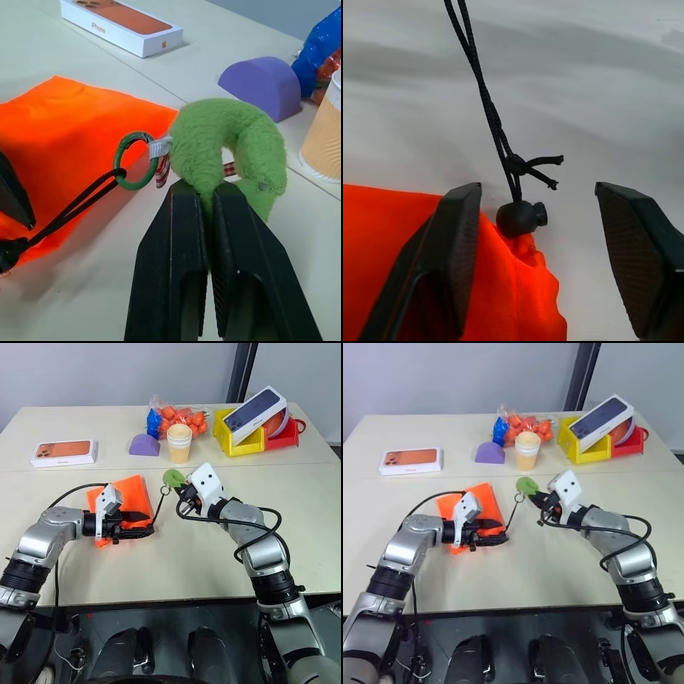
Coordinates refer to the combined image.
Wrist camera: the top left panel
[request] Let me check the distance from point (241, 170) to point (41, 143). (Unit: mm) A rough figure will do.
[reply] 173 millimetres
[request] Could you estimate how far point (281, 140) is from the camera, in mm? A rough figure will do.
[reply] 114 millimetres
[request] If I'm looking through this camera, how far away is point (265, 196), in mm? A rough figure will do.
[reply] 102 millimetres
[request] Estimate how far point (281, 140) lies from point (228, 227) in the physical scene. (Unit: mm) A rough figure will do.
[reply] 62 millimetres
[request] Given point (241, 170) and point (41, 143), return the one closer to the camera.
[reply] point (241, 170)
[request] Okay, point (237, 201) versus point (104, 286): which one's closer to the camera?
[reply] point (237, 201)
